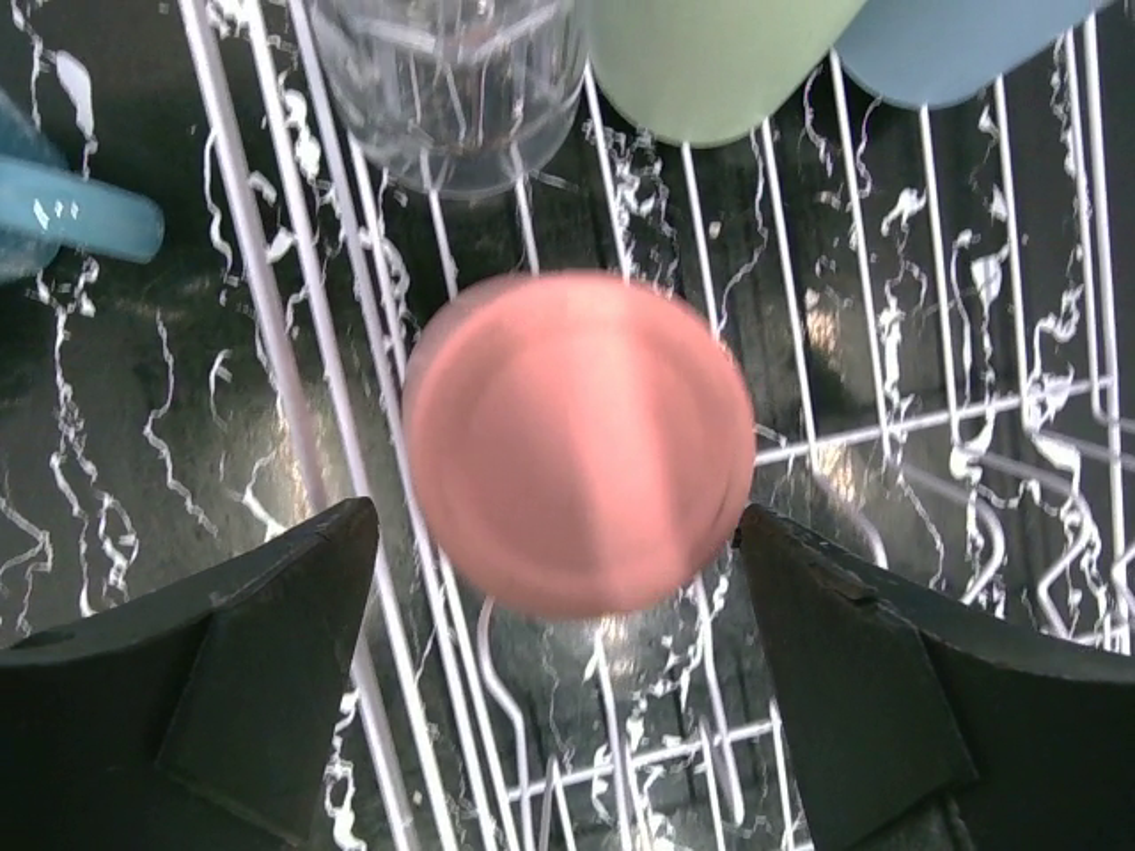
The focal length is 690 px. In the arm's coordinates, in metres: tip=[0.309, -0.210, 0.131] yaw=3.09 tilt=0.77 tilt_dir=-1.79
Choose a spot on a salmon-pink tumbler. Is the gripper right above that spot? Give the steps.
Salmon-pink tumbler: pixel (575, 440)
Where the gripper would land: (561, 521)
Error right in the picture ≈ -0.003 m
Error up in the picture ≈ 0.021 m
Picture right, in the arm's axes = (cos(yaw), sin(yaw)) = (cos(3.09), sin(3.09)) = (-0.999, 0.052)
Picture up, in the arm's axes = (-sin(yaw), cos(yaw)) = (-0.052, -0.999)
Move = error right · picture right + error up · picture up = -0.003 · (-0.999, 0.052) + 0.021 · (-0.052, -0.999) = (0.002, -0.021) m
New position = tip + move = (0.309, -0.210) + (0.002, -0.021) = (0.311, -0.231) m
Length of the move = √(0.002² + (-0.021)²) = 0.021 m
Lined up (within 0.02 m)? 0.021 ≥ 0.02, so no
